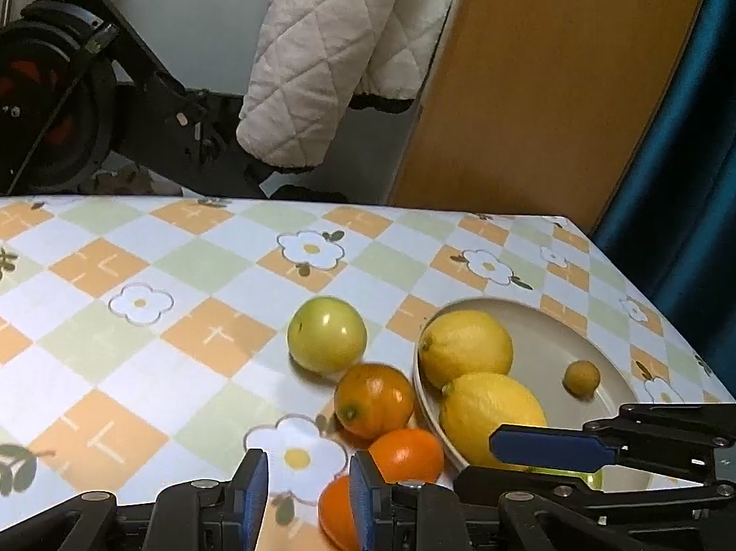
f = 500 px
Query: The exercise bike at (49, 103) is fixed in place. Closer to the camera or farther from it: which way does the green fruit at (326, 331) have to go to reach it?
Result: Farther.
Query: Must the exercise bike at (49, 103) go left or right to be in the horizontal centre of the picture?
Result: Right.
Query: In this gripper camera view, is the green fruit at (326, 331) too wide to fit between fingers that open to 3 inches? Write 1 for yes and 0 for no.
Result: 0
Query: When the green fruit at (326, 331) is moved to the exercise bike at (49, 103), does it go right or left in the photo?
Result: Left.
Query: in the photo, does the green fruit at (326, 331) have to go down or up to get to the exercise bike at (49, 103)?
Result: Up.
